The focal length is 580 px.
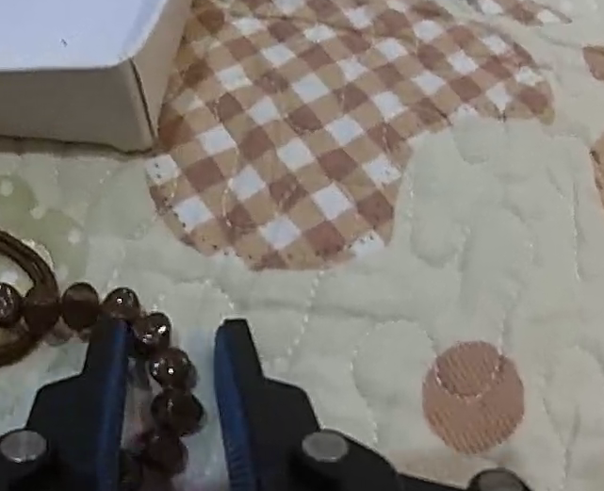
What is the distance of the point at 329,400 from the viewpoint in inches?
5.02

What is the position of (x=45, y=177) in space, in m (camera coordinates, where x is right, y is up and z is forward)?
(-0.070, 0.018, 0.147)

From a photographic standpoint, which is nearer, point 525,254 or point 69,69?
point 69,69

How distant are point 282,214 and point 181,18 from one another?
0.207ft

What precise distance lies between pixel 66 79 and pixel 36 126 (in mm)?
26

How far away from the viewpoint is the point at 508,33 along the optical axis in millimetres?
179

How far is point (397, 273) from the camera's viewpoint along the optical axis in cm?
14.1

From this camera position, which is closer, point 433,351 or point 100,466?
point 100,466

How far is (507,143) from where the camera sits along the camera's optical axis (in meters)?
0.16

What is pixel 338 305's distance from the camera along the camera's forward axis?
0.14 metres

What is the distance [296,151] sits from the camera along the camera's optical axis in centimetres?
15.5

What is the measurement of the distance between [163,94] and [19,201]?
0.05m

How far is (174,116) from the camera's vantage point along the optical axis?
15.7 cm

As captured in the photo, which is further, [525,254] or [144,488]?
[525,254]

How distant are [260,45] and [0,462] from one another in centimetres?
14.1

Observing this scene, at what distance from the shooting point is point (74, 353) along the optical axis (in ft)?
0.42

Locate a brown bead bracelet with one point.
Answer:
(1, 326)

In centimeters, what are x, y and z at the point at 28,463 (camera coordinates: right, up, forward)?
(-3.5, -3.0, 6.8)
